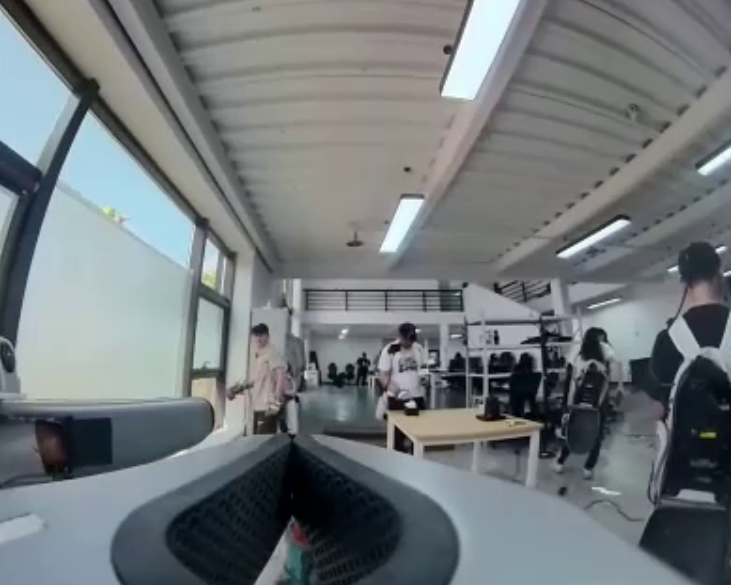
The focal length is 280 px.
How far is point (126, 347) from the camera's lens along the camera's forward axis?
134.5cm

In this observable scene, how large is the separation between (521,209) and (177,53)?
3428 millimetres

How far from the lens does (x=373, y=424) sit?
13.303ft

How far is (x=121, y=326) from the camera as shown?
4.265 feet

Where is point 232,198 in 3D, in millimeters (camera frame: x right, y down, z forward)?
(-1169, -865, 2293)

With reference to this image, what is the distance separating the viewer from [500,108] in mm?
1763

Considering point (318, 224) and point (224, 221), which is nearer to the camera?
point (224, 221)

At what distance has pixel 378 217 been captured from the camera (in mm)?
3199

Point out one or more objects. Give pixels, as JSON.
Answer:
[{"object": "vacuum cleaner", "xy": [294, 559]}]

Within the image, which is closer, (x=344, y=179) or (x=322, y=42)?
(x=322, y=42)

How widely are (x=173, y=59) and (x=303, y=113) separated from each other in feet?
2.902

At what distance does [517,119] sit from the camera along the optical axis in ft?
6.099

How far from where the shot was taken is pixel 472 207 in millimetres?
3062

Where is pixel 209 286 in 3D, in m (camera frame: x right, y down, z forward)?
(-1.594, -0.061, 2.632)

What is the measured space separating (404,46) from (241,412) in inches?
136.79

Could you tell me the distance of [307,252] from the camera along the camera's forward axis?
161.54 inches

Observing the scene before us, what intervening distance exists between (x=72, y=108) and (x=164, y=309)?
4.932ft
